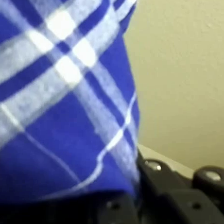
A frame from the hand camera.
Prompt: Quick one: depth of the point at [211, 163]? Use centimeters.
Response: 96.8cm.

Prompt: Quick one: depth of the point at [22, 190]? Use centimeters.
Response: 8.8cm.

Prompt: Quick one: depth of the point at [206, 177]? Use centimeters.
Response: 12.8cm.

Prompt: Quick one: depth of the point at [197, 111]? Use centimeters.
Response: 87.6cm.

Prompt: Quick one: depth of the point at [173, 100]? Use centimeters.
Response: 87.3cm.

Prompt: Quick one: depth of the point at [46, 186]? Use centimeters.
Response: 9.1cm.

